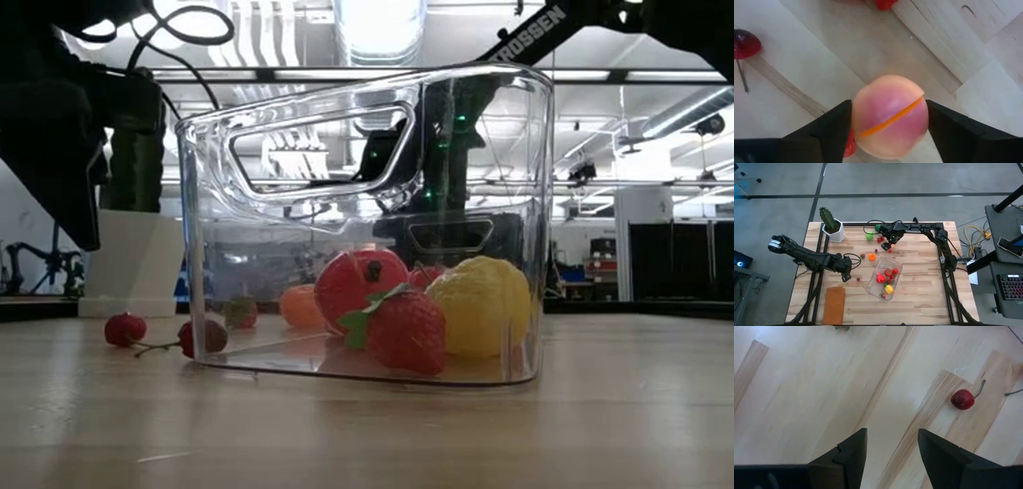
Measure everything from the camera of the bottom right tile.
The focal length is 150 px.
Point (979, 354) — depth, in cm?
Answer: Close to 17.4 cm.
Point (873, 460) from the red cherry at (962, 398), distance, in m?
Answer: Somewhere around 0.124 m.
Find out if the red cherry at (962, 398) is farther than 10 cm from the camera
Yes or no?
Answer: yes
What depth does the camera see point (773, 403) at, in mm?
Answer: It's roughly 180 mm from the lens.
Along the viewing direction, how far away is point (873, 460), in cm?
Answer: It's about 17.9 cm away.
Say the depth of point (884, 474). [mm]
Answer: It's 178 mm away.
